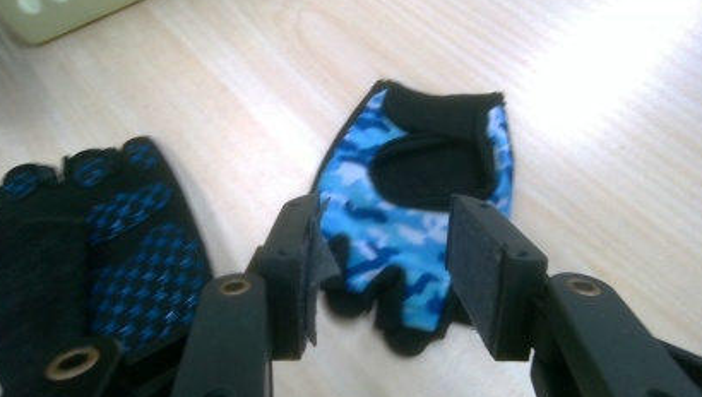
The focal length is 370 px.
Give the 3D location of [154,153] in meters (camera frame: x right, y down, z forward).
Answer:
(-0.087, -0.020, 0.163)

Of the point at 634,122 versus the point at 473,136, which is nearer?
the point at 473,136

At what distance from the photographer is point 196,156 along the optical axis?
176 mm

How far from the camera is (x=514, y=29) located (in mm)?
221

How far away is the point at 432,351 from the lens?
14.3 centimetres

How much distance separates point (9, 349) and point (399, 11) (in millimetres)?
242

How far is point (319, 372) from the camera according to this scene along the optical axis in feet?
0.453

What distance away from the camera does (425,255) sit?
0.490ft

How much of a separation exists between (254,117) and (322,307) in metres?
0.100

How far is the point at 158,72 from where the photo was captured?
19.8cm

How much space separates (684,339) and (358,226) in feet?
0.453

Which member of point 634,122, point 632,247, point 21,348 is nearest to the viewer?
point 21,348

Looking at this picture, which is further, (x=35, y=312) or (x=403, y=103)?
(x=403, y=103)

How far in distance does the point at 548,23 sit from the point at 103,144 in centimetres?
25.8

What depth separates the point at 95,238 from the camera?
0.475ft

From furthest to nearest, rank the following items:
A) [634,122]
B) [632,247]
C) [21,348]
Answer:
1. [634,122]
2. [632,247]
3. [21,348]

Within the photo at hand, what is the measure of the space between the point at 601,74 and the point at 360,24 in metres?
0.140

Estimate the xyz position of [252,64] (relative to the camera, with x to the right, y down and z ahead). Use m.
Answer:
(-0.054, -0.073, 0.202)

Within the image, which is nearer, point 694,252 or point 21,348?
point 21,348

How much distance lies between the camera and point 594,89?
0.670 ft

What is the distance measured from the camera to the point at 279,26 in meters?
0.216

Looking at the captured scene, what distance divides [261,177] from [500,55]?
0.496 ft

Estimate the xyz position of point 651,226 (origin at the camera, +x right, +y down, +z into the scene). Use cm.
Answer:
(13.8, 1.3, 17.0)
